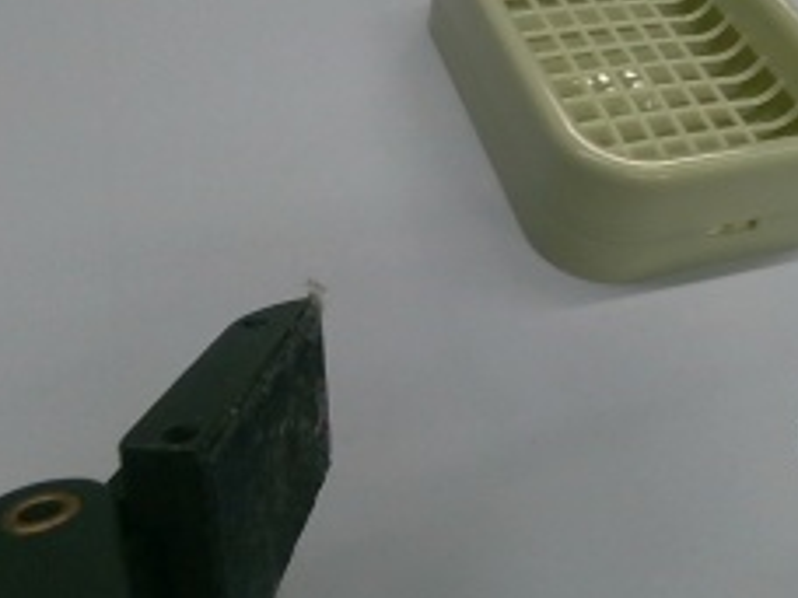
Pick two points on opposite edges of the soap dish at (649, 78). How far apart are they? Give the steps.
Real size ≈ 9.1 cm
Opposite edges: (484, 142), (785, 1)
Size in the image = sqrt((785 - 484)^2 + (142 - 1)^2) = 332 px
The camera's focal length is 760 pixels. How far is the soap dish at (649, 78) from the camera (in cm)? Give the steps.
Distance = focal length * real size / size in the image = 760 * 9.1 / 332 = 20.8 cm
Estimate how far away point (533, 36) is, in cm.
21.0
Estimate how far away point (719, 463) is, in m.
0.154
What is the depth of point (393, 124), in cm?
20.5
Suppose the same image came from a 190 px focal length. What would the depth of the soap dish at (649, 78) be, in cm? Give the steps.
Distance = focal length * real size / size in the image = 190 * 9.1 / 332 = 5.2 cm
